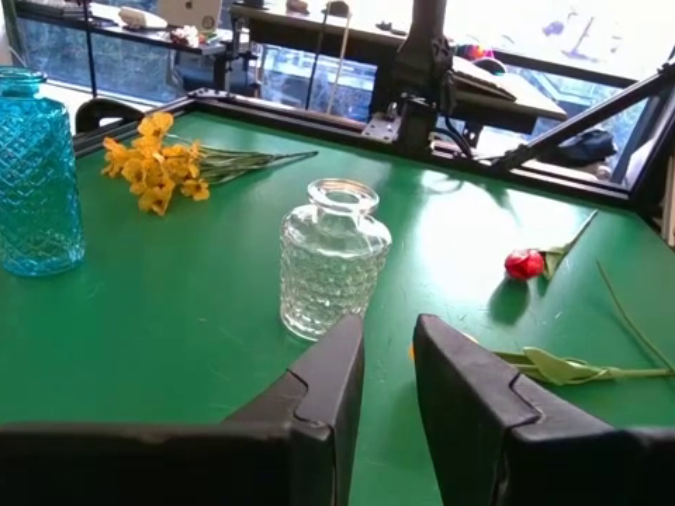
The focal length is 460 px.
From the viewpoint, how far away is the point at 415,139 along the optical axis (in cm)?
72.1

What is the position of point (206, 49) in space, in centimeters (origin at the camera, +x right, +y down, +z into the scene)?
(-58.1, -89.9, 203.1)

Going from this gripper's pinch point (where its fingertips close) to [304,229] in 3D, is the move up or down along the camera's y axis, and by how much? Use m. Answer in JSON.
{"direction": "up", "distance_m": 0.035}

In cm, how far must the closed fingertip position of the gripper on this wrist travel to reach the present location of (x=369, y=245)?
18.1

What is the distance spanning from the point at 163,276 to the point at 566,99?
3844 millimetres

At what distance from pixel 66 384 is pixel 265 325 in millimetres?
127

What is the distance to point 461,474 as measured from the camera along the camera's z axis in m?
0.073

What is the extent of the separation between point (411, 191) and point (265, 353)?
1.222 ft

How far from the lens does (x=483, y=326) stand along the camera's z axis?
37.1 cm

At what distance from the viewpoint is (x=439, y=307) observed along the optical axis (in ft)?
1.268

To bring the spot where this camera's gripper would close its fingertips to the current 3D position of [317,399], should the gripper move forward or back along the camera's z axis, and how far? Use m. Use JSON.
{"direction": "back", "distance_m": 0.044}

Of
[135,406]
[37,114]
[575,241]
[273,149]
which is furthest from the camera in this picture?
[273,149]

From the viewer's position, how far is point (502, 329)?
14.63 inches

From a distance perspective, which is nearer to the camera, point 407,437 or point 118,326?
point 407,437

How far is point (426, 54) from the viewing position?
2.059 ft

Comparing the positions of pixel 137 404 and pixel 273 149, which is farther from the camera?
pixel 273 149

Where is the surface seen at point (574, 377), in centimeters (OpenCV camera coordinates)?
(16.7, 8.8, 31.4)

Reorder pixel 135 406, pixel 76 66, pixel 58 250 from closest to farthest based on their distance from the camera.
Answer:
pixel 135 406 < pixel 58 250 < pixel 76 66

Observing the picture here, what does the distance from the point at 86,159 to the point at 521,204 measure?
56.8cm

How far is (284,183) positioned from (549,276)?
1.064 ft

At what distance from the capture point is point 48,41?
3.339m

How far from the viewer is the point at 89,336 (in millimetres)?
295

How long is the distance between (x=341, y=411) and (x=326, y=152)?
0.666 meters

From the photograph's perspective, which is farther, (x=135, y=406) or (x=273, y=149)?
(x=273, y=149)

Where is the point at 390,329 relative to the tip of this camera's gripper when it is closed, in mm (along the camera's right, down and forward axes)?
(28, 39, 240)

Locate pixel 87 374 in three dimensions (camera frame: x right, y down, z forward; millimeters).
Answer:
(-146, 71, 268)

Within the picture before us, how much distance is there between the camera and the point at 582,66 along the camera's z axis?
3373 mm
